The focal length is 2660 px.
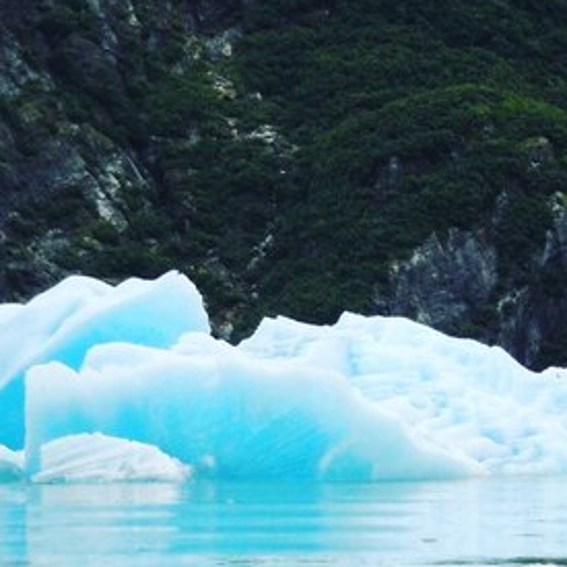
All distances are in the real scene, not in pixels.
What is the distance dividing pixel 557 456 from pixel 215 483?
8541 mm

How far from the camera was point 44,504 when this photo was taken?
4602 cm

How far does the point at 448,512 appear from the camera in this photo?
42338 mm

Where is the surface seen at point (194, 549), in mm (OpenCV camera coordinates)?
(-1144, 3430, 34214)

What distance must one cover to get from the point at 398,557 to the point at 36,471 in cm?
2167

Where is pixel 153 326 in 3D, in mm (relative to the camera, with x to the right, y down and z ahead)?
(-2759, 920, 56501)

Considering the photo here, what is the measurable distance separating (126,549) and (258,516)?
24.0 ft

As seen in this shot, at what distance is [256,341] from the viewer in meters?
60.2

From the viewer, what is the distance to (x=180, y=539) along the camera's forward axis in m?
36.3

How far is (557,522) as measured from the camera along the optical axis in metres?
39.8

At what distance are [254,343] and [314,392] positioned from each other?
9.91 metres

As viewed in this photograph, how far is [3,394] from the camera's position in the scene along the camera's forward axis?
55575 millimetres

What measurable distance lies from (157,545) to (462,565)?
5.41 m

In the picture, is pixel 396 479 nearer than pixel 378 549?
No

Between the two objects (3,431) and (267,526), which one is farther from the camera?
(3,431)

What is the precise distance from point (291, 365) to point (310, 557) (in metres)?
17.0

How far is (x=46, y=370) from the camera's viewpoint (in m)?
51.8

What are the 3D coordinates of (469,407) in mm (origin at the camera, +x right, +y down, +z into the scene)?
(4007, 2671, 57381)

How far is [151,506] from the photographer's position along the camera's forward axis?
4496cm

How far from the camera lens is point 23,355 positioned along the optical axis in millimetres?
55323
